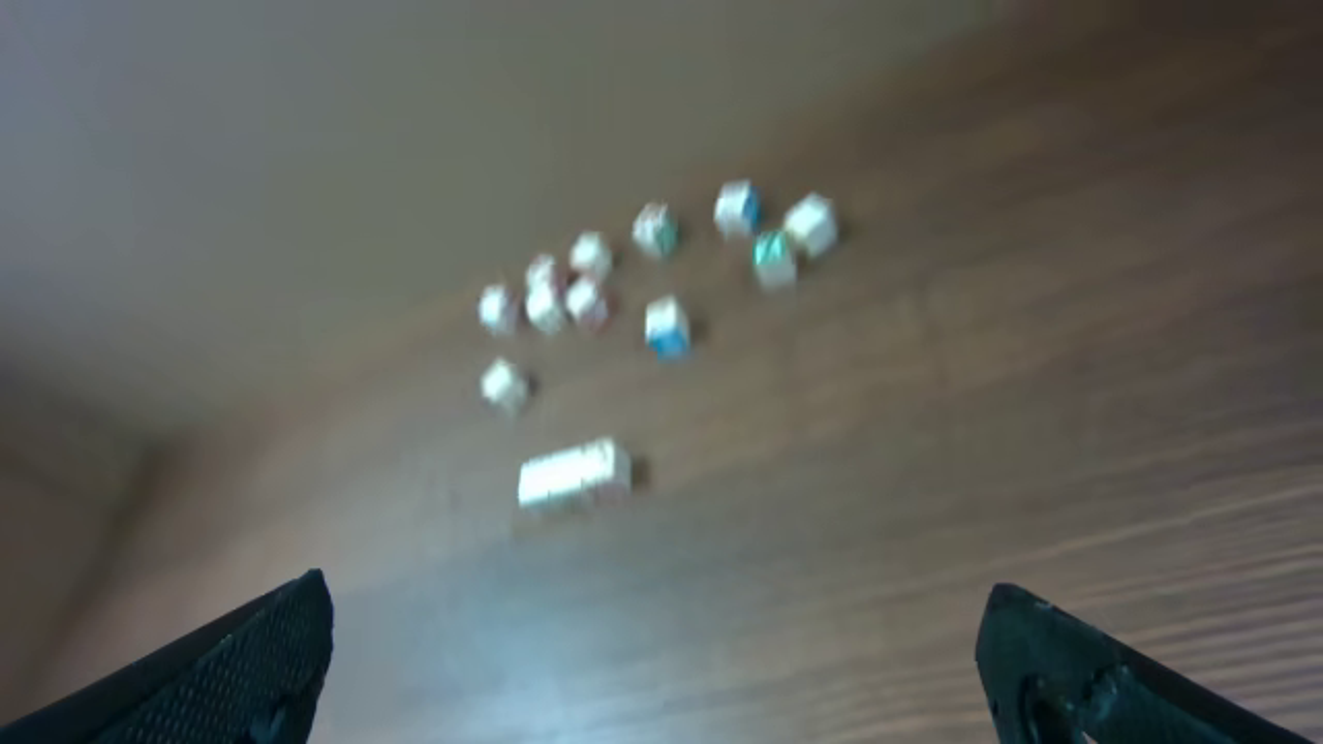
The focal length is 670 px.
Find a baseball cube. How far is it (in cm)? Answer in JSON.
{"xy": [736, 209], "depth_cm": 63.9}
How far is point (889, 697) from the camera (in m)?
0.374
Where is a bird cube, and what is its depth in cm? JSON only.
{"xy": [664, 319], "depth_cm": 59.9}
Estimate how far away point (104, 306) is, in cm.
85.3
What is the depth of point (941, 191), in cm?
56.6
